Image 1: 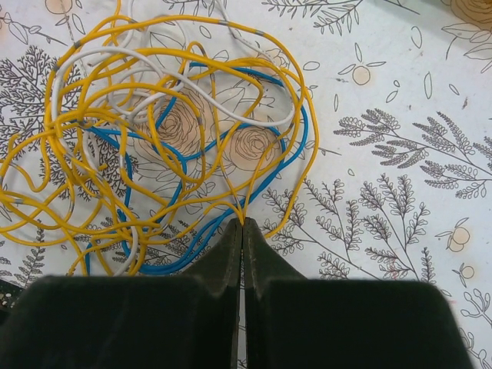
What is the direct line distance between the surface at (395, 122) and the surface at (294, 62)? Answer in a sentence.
The estimated distance from the surface at (294, 62) to the surface at (395, 122) is 59 millimetres.
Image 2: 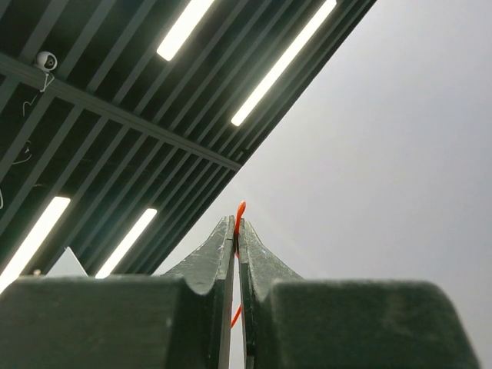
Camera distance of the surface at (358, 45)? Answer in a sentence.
In camera coordinates, the surface at (358, 45) has a depth of 599 millimetres.
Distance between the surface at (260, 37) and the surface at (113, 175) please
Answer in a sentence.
Measured in 3D, the distance from the surface at (260, 37) to the surface at (113, 175) is 1328 millimetres.
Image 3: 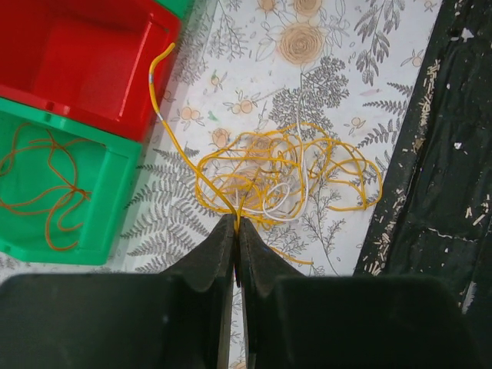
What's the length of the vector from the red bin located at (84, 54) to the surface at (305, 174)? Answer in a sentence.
Taking depth into account, the red bin located at (84, 54) and the surface at (305, 174) are 269 millimetres apart.
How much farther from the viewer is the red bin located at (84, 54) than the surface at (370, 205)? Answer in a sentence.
Measured from the camera, the red bin located at (84, 54) sits behind the surface at (370, 205) by 61 millimetres.
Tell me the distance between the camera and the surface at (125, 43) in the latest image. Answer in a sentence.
Measured from the camera, the surface at (125, 43) in the latest image is 316 millimetres away.
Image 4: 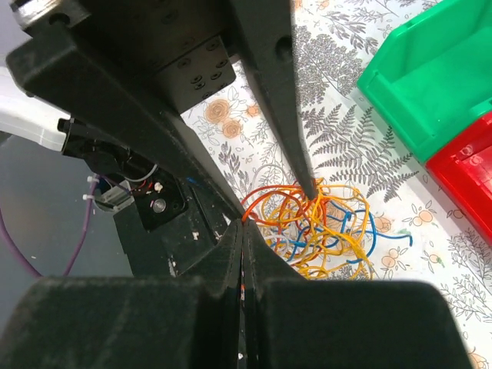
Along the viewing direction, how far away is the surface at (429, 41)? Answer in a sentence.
The estimated depth of the surface at (429, 41) from the camera is 321 millimetres.
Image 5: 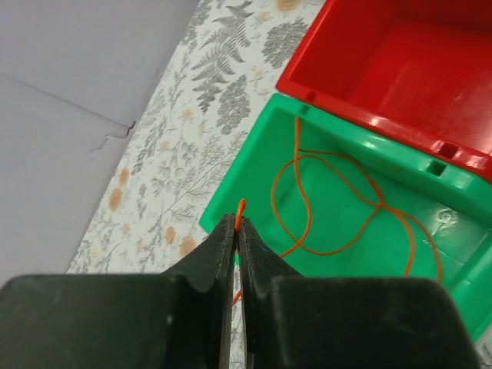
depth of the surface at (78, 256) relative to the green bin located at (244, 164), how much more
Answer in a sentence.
How much farther the surface at (78, 256) is than the green bin located at (244, 164) from the camera: 304 millimetres.
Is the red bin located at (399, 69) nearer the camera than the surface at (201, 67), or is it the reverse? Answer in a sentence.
Of the surface at (201, 67) and the red bin located at (399, 69), the one nearer the lens is the red bin located at (399, 69).
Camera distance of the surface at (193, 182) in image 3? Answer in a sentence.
The range from the camera to the surface at (193, 182) in image 3 is 297 millimetres.
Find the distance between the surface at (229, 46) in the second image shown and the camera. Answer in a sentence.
Looking through the camera, the surface at (229, 46) in the second image shown is about 1885 millimetres away.
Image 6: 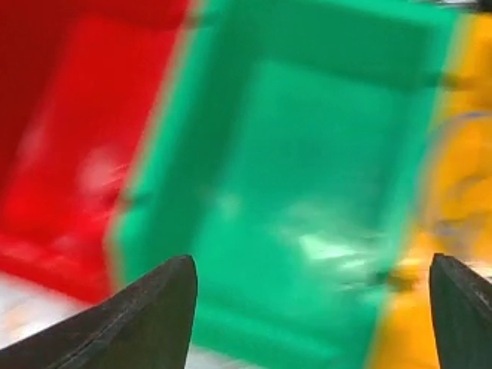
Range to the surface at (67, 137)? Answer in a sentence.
The camera depth at the surface at (67, 137) is 364 millimetres.
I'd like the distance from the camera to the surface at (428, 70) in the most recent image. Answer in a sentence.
The surface at (428, 70) in the most recent image appears at a camera distance of 247 millimetres.
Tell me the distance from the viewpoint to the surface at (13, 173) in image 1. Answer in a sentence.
The image puts the surface at (13, 173) in image 1 at a depth of 149 millimetres.
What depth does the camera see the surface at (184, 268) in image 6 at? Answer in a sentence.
The image puts the surface at (184, 268) in image 6 at a depth of 139 millimetres.
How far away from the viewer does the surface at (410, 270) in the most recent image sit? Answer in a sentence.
The camera is separated from the surface at (410, 270) in the most recent image by 229 millimetres.
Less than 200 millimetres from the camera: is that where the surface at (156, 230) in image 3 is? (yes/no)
no
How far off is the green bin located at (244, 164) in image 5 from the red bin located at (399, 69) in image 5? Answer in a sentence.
Taking depth into account, the red bin located at (399, 69) in image 5 and the green bin located at (244, 164) in image 5 are 150 millimetres apart.
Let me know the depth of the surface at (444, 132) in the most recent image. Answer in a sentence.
The distance from the camera to the surface at (444, 132) in the most recent image is 239 millimetres.
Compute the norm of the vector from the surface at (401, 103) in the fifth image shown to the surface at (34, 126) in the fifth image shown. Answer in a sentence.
The direct distance between the surface at (401, 103) in the fifth image shown and the surface at (34, 126) in the fifth image shown works out to 460 millimetres.
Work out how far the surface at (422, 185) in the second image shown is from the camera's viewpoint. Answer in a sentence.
The distance from the camera to the surface at (422, 185) in the second image shown is 514 millimetres.
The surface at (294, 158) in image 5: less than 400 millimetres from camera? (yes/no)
yes
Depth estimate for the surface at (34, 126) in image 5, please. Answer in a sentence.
The surface at (34, 126) in image 5 sits 424 millimetres from the camera.
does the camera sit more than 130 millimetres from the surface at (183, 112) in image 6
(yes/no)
yes
